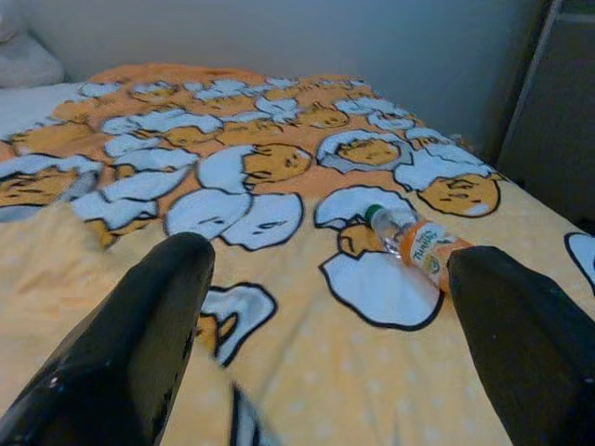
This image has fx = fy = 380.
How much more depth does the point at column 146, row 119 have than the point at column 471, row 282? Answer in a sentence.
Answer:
The point at column 146, row 119 is 71.7 cm farther back.
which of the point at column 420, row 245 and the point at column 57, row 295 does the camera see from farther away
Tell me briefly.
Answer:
Probably the point at column 420, row 245.
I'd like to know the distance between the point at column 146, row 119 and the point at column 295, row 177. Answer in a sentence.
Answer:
It comes to 42.6 cm.
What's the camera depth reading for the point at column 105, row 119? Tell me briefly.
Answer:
80.6 cm from the camera.
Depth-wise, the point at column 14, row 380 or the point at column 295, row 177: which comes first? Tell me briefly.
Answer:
Closer: the point at column 14, row 380
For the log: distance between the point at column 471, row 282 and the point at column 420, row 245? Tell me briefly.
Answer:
~30.0 cm
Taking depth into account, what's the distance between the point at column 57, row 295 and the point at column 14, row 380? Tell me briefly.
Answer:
Approximately 8.8 cm.
